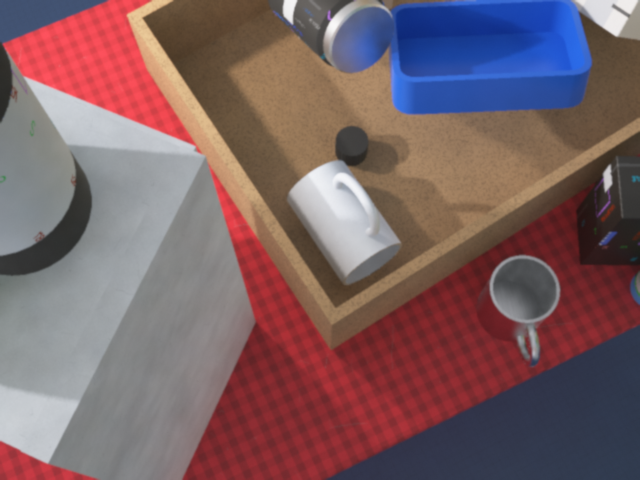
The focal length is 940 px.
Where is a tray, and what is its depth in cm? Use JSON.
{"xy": [487, 50], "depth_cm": 101.0}
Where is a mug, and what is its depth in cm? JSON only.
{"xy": [520, 299], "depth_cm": 101.6}
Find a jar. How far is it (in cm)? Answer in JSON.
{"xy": [340, 29], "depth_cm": 91.6}
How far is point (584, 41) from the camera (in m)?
0.949
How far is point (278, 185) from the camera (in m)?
1.060
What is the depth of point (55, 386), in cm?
54.1
